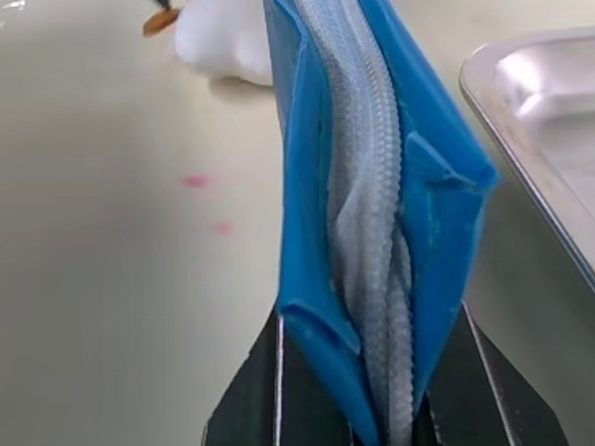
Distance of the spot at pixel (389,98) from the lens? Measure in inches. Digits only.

3.2

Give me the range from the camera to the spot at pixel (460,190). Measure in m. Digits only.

0.067

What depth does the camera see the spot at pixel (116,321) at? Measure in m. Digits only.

0.183

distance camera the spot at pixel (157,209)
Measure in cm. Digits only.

22.4

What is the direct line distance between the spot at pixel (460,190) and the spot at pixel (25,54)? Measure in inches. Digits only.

12.9

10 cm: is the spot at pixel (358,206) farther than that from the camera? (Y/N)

N

